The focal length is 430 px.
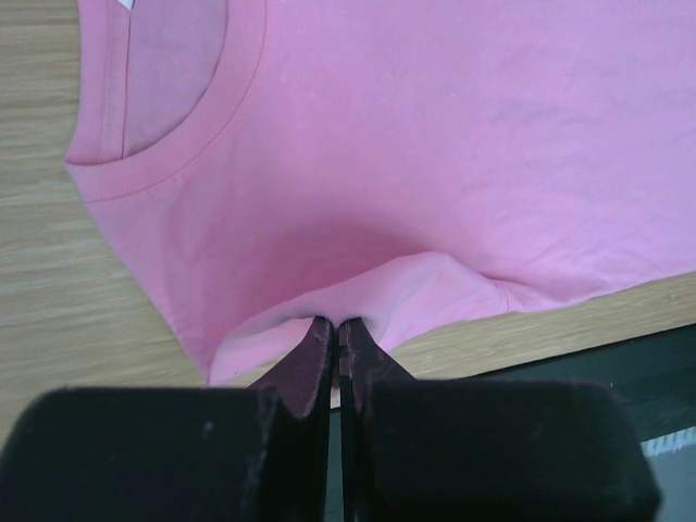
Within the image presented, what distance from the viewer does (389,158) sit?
25.4cm

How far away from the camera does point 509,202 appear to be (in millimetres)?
282

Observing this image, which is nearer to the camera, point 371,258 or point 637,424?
point 371,258

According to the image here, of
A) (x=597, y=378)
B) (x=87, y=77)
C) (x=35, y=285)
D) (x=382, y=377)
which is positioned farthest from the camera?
(x=597, y=378)

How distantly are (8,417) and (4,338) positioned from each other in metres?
0.050

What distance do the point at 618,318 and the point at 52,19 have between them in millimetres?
410

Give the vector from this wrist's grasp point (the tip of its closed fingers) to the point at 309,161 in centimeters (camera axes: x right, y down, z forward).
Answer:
(-1.9, -7.6, 9.3)

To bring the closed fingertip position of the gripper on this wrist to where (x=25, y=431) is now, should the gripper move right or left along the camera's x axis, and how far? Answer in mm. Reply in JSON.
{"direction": "left", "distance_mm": 21}

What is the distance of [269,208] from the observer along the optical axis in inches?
9.65

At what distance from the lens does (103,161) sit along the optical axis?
0.217 meters

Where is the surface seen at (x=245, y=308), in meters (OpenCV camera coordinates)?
(-0.063, 0.027, 0.259)

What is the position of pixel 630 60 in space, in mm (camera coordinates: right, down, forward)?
(182, -131, 273)

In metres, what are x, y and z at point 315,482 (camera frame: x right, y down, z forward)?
(-0.005, 0.031, 0.061)

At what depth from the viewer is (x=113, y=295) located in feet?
0.781

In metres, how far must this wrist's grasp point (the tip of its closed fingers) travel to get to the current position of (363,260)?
0.122

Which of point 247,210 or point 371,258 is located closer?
point 247,210

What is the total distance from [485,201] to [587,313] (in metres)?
0.135

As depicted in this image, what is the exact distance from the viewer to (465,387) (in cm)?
3.5

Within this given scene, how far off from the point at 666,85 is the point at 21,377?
442mm

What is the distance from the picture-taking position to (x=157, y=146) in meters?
0.220

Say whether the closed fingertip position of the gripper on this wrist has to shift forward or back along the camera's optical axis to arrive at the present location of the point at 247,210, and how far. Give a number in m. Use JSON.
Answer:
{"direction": "forward", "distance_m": 0.093}

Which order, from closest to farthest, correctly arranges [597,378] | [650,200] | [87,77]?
1. [87,77]
2. [650,200]
3. [597,378]

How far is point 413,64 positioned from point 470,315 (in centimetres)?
16.7

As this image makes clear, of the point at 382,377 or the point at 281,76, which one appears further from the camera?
the point at 281,76

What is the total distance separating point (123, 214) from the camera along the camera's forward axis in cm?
22.7

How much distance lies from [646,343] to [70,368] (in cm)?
42.2

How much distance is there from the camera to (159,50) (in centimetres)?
20.9
